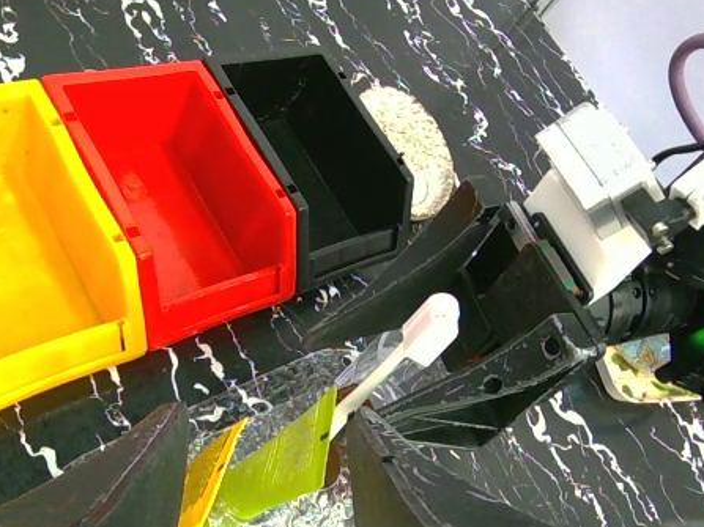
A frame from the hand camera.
Input: Need to know: does aligning with the black bin at pixel (318, 139) require a leftward move of the jaws? Reply YES or NO.
Output: NO
Input: In gripper-forward terms, how far away is the black bin at pixel (318, 139) from the tips?
Output: 40.2 centimetres
